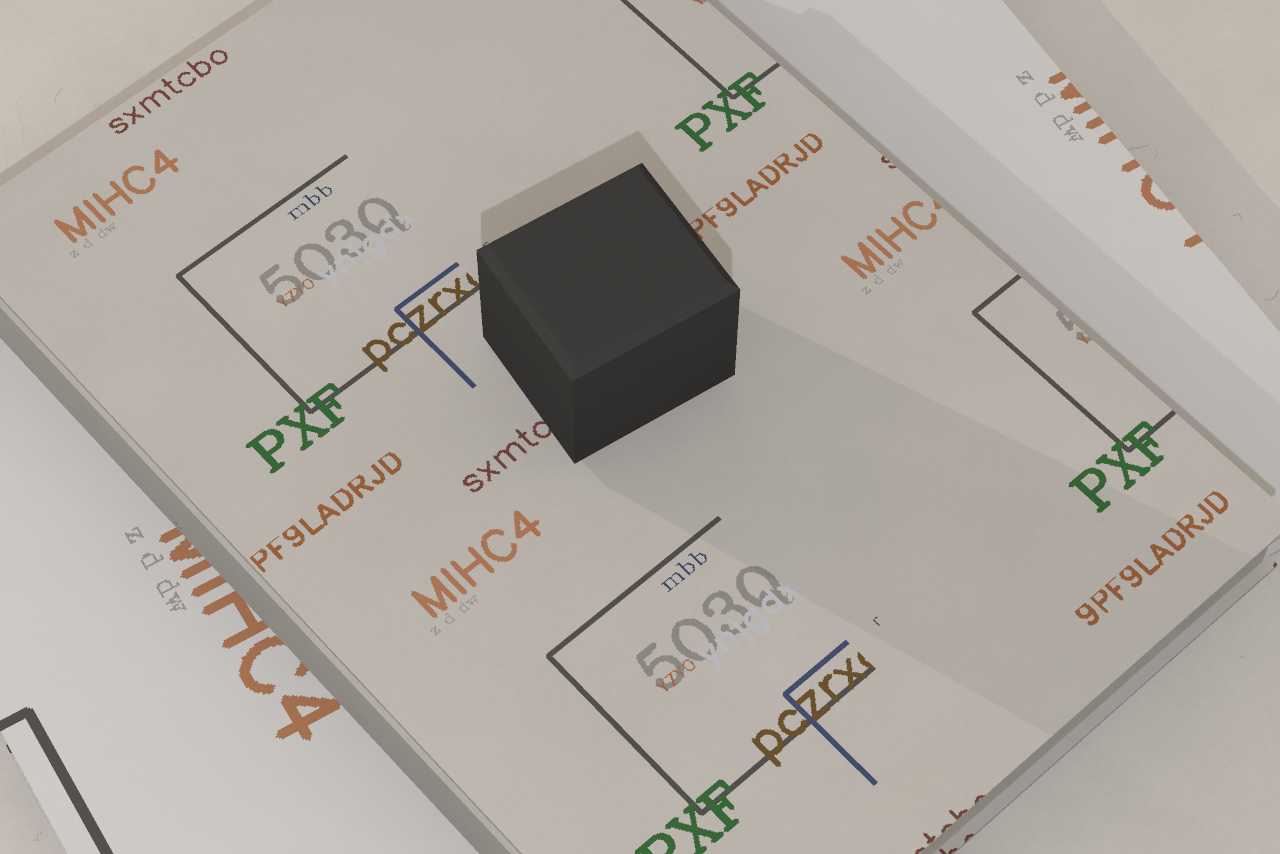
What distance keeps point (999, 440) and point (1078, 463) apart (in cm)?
1.3

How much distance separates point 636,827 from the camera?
440mm

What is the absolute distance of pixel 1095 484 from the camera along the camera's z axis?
46.9 cm

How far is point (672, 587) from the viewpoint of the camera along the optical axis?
45.9 cm

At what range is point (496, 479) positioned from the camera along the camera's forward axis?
0.469 m

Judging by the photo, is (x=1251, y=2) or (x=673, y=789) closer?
(x=673, y=789)

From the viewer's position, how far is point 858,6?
1.758 feet

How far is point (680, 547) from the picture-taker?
1.519ft

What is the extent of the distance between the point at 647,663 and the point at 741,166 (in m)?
0.093

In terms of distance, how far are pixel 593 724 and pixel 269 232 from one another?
0.341 feet

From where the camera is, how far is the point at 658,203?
460mm

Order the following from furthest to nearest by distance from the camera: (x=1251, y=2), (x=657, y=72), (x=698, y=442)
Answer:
1. (x=1251, y=2)
2. (x=657, y=72)
3. (x=698, y=442)

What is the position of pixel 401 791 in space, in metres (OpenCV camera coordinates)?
(-0.037, 0.057, 0.460)

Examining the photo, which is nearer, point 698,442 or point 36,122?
point 698,442

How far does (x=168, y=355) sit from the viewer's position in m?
0.480

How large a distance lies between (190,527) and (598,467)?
0.217 feet

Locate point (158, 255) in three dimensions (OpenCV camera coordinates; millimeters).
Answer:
(-79, -28, 489)
